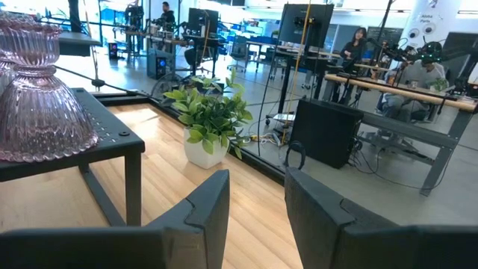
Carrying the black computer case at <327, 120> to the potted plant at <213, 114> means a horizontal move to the left in the frame.
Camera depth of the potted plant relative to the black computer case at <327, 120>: closer.
